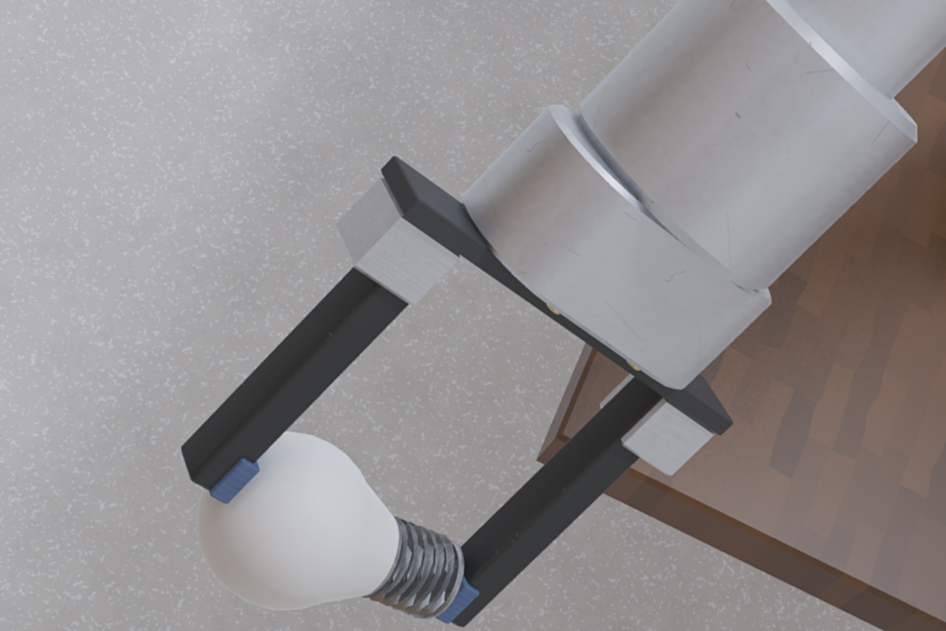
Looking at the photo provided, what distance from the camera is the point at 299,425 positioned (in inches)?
61.79

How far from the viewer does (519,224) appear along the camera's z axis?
1.819 feet

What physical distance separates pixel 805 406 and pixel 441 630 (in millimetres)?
718

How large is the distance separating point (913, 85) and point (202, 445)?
465mm

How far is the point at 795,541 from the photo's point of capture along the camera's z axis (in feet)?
2.74

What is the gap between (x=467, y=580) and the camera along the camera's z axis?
63.3cm

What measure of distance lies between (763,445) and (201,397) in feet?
2.54

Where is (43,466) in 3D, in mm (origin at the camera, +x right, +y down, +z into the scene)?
(-301, 106, 1508)

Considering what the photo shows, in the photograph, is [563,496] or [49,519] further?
[49,519]

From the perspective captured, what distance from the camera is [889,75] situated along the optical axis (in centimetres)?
55.3

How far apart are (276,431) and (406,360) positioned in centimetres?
103.6

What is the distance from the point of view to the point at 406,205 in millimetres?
546

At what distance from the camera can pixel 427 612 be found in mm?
630

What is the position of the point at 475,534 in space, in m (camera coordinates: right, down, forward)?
(0.001, 0.065, 0.640)

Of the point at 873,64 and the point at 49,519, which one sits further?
the point at 49,519

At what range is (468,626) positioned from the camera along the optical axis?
60.70 inches

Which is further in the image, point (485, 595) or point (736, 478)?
point (736, 478)
